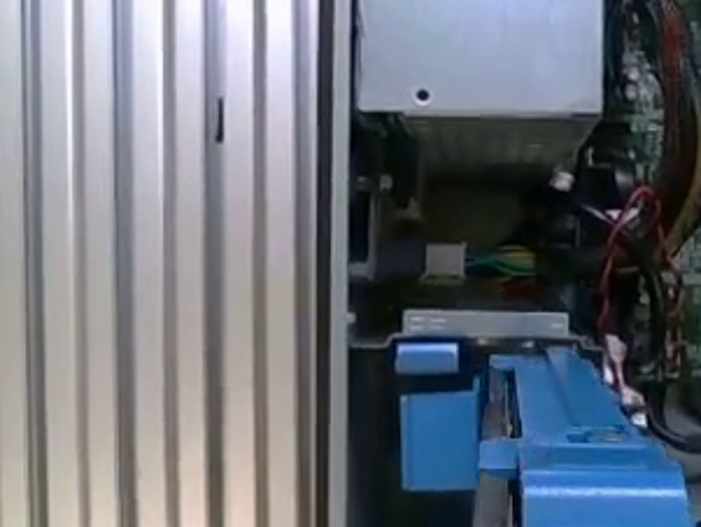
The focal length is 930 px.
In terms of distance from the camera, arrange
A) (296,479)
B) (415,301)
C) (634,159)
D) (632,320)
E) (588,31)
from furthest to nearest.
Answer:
(296,479)
(634,159)
(632,320)
(415,301)
(588,31)

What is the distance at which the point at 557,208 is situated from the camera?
14.02 inches

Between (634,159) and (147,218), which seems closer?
(634,159)

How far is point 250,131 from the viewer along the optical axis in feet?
1.36

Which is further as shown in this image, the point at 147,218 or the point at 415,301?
the point at 147,218

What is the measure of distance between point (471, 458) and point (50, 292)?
0.798ft

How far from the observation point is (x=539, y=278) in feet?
1.06

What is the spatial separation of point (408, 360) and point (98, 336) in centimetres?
21.6

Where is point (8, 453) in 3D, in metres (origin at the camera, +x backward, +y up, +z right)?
(-0.419, -0.083, -0.148)

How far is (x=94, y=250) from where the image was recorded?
418mm

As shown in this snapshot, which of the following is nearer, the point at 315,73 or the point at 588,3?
the point at 588,3

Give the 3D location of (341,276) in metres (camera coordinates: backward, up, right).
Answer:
(-0.236, -0.003, -0.002)

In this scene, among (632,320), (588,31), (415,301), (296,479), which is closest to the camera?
(588,31)

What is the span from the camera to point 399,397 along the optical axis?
9.93 inches

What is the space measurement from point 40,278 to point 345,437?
232mm

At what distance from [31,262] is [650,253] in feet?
0.87

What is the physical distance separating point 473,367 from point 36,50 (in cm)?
27.3

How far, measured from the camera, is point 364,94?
238mm

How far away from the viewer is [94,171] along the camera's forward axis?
1.375 feet

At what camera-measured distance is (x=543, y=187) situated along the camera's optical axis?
1.183 ft

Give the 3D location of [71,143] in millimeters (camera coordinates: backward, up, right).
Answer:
(-421, 51, -119)

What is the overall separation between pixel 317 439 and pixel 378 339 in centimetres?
16.3

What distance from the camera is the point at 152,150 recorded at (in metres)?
0.42
